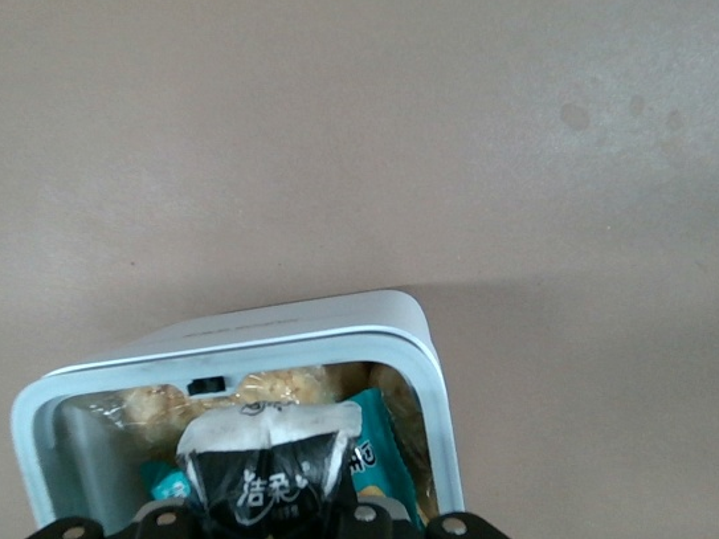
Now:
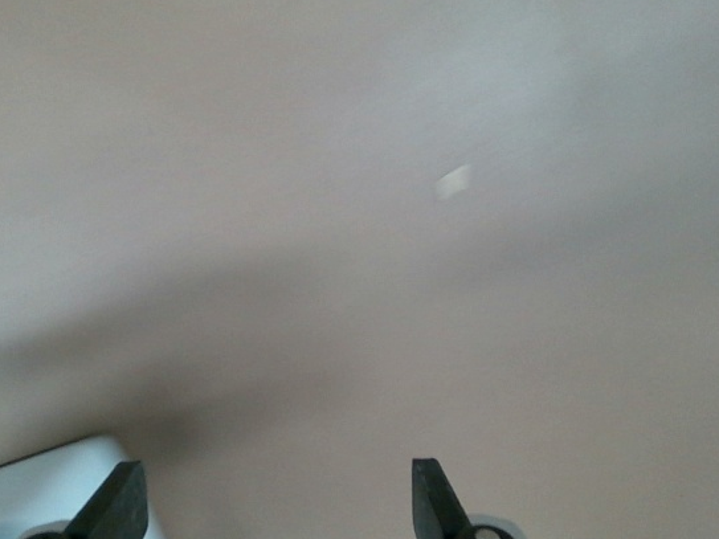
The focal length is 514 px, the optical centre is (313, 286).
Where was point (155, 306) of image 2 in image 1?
[542, 120]
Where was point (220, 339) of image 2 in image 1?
[630, 185]
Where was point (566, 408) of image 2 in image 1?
out of view
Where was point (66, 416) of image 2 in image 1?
[364, 266]
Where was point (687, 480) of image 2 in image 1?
out of view
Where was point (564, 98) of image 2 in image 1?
out of view
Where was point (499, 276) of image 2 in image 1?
out of view
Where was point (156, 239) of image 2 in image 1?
[573, 15]
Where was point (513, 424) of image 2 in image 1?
out of view
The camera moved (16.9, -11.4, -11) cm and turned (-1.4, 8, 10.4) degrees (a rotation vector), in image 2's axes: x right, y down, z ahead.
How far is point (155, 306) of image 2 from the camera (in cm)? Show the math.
In image 1: (542, 120)
Lens distortion: small
Corrected for the turn = (542, 120) rotated by (1.4, -8, -10.4) degrees = (430, 83)
Shift in x = 430 - 155 = 275 px
Pixels from centre = 430 - 313 = 117 px
Depth = (focal length * move right - pixels from centre * move ahead) / shift = (514 * 16.9 - 117 * (-11)) / 275 = (8686.6 - (-1287)) / 275 = 9973.6 / 275 = 36.3 cm
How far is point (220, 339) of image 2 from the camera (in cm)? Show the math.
In image 1: (630, 185)
Lens distortion: small
Corrected for the turn = (630, 185) rotated by (1.4, -8, -10.4) degrees = (518, 133)
Shift in x = 518 - 220 = 298 px
Pixels from centre = 518 - 313 = 205 px
Depth = (focal length * move right - pixels from centre * move ahead) / shift = (514 * 16.9 - 205 * (-11)) / 298 = (8686.6 - (-2255)) / 298 = 10941.6 / 298 = 36.7 cm
